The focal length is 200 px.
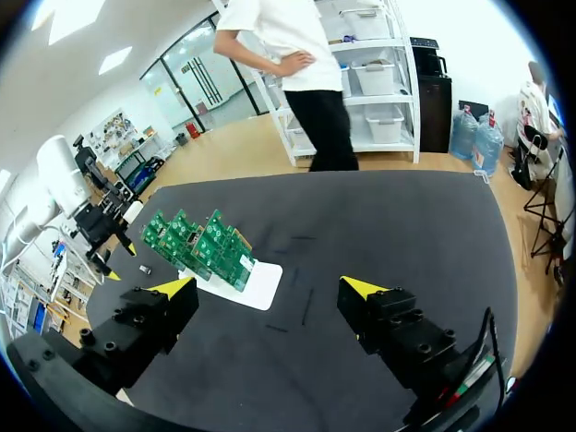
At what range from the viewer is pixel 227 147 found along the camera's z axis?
272.1 cm

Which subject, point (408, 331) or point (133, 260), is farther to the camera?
point (133, 260)

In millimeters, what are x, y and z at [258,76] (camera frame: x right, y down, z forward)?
(-200, -1048, 1176)

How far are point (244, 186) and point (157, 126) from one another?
4.706 metres

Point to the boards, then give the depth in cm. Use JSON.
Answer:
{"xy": [199, 244], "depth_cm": 20.1}

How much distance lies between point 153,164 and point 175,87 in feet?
5.984

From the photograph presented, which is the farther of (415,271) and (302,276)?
(302,276)

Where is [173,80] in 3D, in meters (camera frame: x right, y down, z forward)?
(-2.437, -2.946, 2.911)

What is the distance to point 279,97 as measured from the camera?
1293 mm

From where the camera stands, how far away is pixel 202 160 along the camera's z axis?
8.963 ft

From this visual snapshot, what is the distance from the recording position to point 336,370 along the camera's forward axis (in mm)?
181

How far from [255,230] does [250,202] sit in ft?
0.295

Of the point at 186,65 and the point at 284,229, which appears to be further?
the point at 186,65

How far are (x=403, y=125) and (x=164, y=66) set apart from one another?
178.90 inches

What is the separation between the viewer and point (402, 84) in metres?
1.100

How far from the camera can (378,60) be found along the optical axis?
97.6cm

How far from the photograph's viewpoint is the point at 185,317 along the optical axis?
0.079 m

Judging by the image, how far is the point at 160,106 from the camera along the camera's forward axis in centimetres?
343.4
